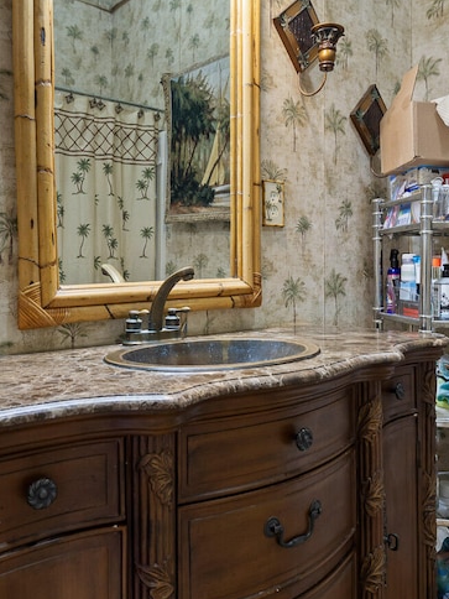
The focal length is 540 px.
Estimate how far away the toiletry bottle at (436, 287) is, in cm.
174.8
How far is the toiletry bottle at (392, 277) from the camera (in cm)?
193.3
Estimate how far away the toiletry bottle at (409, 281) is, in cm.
183.1
